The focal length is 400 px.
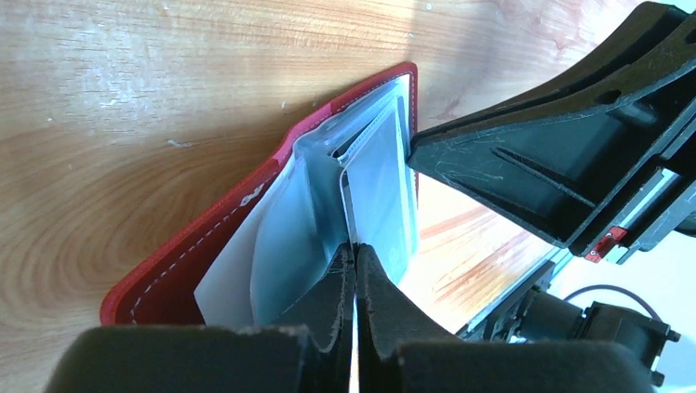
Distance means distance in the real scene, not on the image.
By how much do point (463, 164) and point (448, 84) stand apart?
0.188ft

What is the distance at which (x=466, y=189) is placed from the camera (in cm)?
18.1

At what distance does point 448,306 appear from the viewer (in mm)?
325

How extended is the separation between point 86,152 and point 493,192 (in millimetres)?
155

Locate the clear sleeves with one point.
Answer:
(297,223)

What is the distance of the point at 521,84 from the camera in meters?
0.284

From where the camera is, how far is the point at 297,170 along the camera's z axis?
12.8 centimetres

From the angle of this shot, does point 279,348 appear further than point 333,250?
No

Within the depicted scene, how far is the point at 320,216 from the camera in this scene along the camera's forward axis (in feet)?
0.458

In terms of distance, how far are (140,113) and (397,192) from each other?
101 millimetres

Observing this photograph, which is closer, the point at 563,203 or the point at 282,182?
the point at 282,182

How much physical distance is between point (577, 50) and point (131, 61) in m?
0.369

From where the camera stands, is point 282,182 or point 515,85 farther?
point 515,85

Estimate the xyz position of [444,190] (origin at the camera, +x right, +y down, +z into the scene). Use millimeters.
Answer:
(60, -3, 249)

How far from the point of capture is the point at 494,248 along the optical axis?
0.360 meters

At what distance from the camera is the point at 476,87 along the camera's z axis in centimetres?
23.7

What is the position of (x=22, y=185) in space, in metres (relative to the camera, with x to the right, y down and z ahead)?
(-0.074, -0.003, 0.093)

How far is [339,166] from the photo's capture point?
5.02 inches
